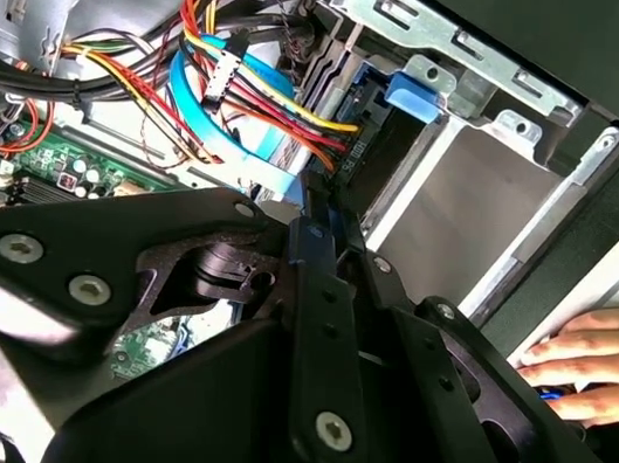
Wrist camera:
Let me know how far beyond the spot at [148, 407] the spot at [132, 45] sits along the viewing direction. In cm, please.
19.4

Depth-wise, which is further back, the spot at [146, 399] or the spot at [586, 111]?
spot at [586, 111]

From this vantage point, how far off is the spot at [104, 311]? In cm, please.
6.7

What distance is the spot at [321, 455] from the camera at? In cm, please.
6.1

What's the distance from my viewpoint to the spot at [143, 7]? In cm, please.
26.9

